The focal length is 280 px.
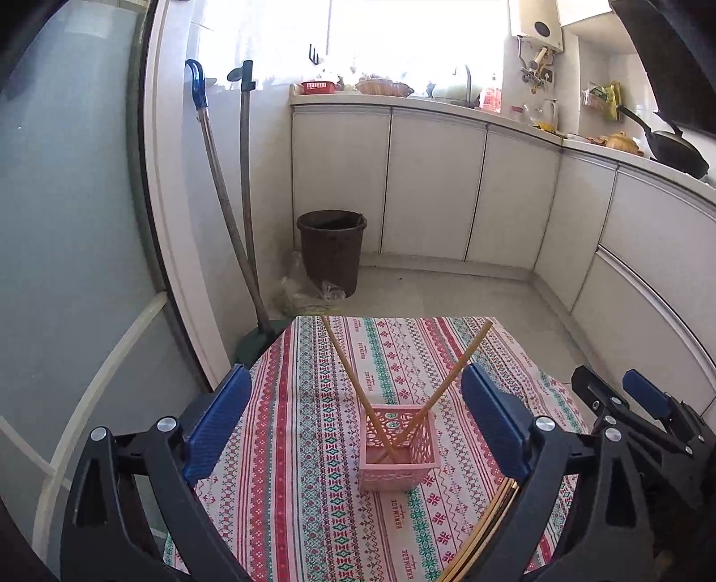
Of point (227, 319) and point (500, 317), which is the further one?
point (500, 317)

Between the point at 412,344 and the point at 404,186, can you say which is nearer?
the point at 412,344

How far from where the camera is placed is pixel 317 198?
1.119m

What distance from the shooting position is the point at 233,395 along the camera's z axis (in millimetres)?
90

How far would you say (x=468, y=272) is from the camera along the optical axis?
1264 mm

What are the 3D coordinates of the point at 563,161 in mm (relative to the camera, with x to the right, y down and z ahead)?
(931, -595, 882)

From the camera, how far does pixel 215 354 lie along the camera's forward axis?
40.5 centimetres

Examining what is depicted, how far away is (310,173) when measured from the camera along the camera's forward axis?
1.062 m

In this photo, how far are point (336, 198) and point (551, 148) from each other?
101.3 cm

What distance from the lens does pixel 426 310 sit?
104.5cm

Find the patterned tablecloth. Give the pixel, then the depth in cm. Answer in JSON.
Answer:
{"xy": [295, 403], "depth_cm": 38.4}

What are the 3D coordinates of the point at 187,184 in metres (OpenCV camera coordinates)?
(-0.315, -0.201, 0.413)

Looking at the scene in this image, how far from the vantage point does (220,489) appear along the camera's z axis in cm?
24.7

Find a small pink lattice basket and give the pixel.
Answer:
(398, 452)

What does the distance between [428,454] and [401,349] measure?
0.818 ft

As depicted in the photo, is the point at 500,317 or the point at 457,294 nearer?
the point at 500,317

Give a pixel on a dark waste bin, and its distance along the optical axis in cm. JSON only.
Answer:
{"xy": [331, 250], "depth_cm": 93.8}

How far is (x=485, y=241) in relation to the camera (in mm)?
1164

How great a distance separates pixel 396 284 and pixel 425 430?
948 mm

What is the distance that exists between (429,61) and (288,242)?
4.498ft
